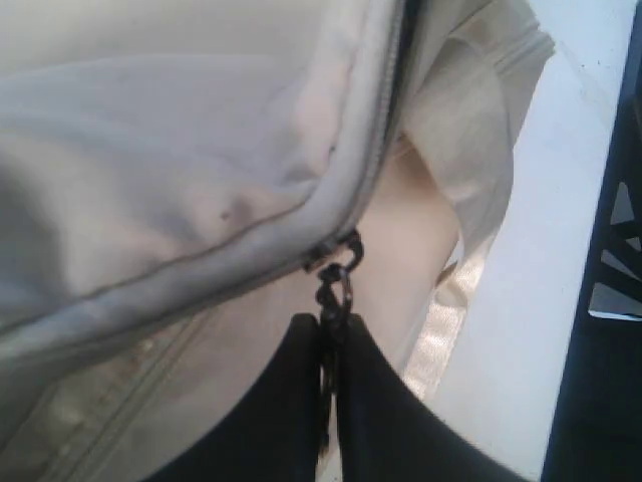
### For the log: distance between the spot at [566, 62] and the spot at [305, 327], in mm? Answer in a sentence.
A string stretched from the spot at [566, 62] to the spot at [305, 327] would measure 339 mm.

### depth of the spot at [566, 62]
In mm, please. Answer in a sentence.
The z-distance from the camera to the spot at [566, 62] is 359 mm.

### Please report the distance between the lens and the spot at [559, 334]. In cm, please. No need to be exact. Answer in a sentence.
From where the picture was taken, the spot at [559, 334] is about 28 cm away.

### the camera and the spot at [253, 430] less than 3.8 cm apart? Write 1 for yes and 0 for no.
0

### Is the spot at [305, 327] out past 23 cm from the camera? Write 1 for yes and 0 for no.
0

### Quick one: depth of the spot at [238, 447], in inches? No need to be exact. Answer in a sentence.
The camera is separated from the spot at [238, 447] by 3 in.

